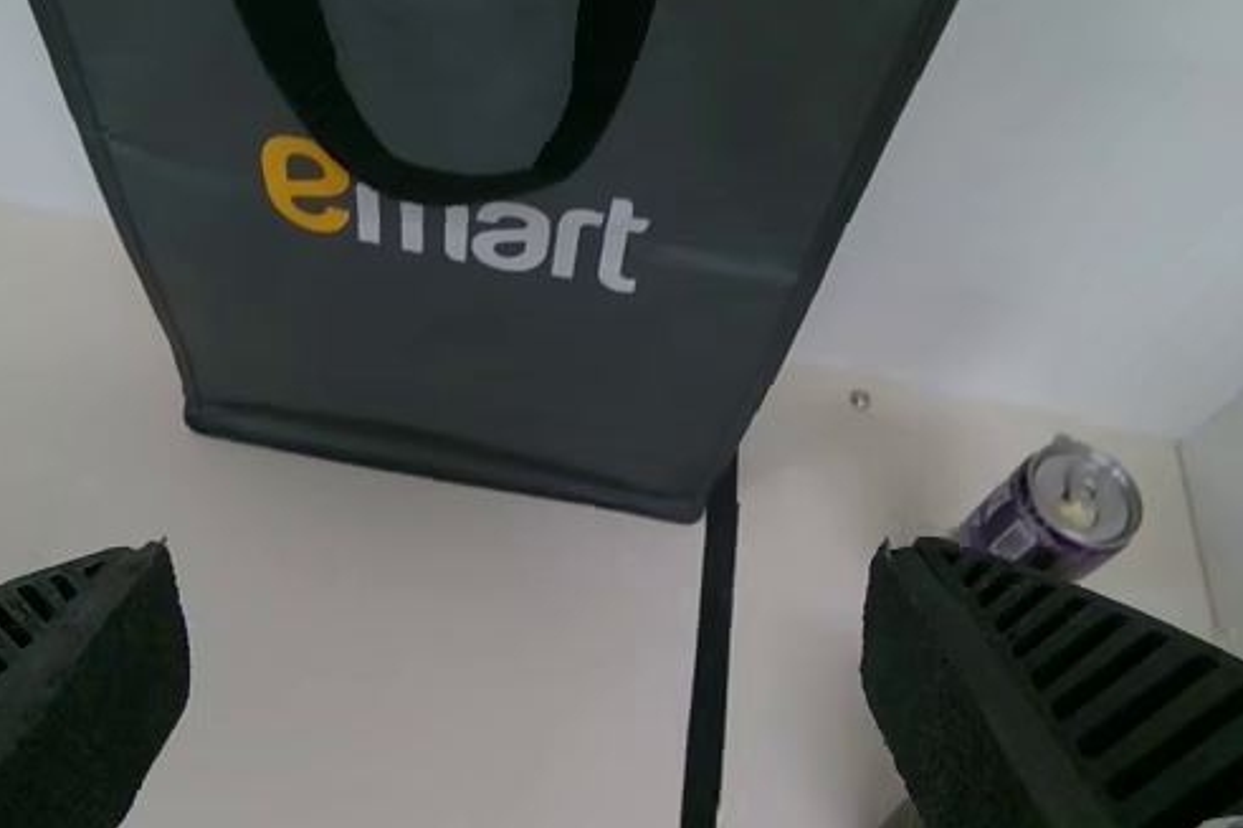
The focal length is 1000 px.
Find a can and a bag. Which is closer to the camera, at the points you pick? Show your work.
Can: at (1064, 512), depth ≈ 43.8 cm
Bag: at (484, 183), depth ≈ 34.5 cm
Compare the depths: 34.5 < 43.8
Closer: bag
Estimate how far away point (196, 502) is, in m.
0.531
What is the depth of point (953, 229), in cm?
54.1
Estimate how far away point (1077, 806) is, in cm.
7.2
